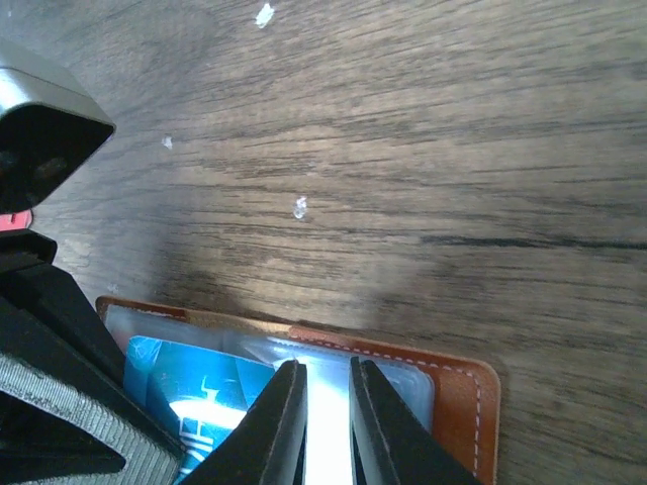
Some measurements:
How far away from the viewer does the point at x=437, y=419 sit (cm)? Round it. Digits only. 9
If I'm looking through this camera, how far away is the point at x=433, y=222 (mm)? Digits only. 94
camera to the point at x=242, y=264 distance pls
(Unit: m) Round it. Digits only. 0.13
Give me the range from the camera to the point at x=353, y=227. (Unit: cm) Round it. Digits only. 11
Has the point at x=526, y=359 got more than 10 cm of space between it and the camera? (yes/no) No
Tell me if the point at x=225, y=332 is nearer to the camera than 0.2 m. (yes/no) Yes
